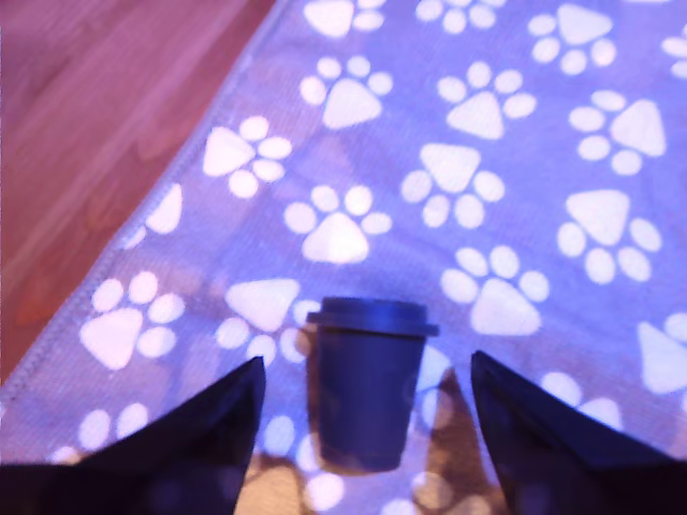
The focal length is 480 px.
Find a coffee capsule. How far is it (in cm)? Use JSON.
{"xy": [369, 378], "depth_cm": 11.9}
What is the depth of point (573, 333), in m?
0.144
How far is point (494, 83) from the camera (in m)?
0.175
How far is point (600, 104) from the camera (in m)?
0.170
